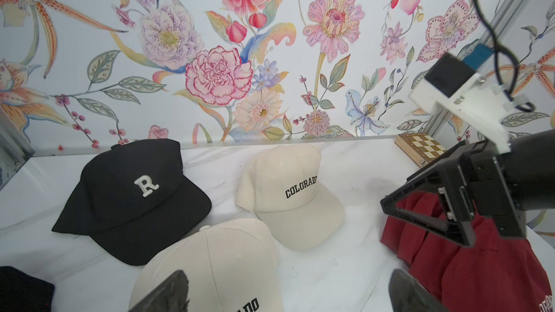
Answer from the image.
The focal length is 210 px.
Input: From which side should air be blown at the back black cap at (134,204) to move it toward the photo's middle, left or right?
Output: Left
Input: Pick the item nearer the photo's right edge: the cream fabric cap at (280,191) or the maroon cap at (487,281)?
Output: The maroon cap
Input: If you walked around to the far side and faced the camera, would the maroon cap at (487,281) be on your right or left relative to the cream fabric cap at (280,191)?
Output: Left
Input: Trimming the image from the top edge downward, which of the cream fabric cap at (280,191) or the maroon cap at (487,281) stays visible longer?
Output: The maroon cap
